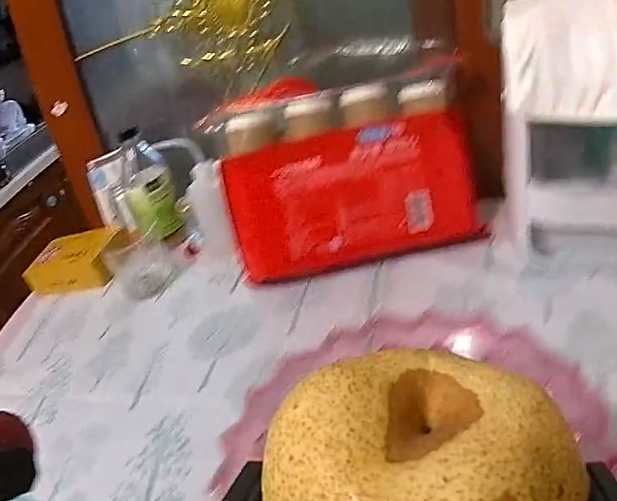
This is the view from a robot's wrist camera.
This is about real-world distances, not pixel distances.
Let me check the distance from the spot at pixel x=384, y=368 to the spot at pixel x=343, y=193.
about 46.0 cm
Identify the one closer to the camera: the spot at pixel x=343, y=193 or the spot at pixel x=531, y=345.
the spot at pixel x=531, y=345
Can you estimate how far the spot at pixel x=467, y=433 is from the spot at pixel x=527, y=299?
about 43.9 cm
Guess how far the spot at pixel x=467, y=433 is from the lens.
about 8.4 cm
